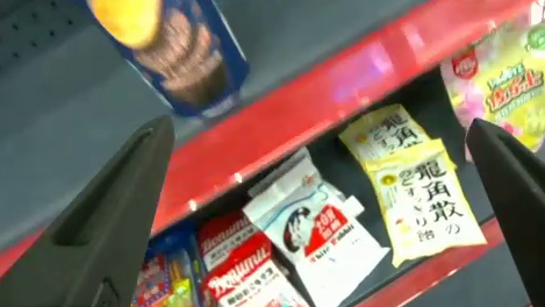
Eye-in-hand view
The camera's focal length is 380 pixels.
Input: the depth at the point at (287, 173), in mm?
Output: 656mm
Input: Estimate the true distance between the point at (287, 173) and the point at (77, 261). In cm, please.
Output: 58.3cm
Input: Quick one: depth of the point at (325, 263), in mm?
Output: 576mm
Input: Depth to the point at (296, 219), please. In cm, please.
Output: 61.8cm
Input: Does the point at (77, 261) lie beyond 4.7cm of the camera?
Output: yep
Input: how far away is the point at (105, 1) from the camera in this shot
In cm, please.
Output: 20.0cm
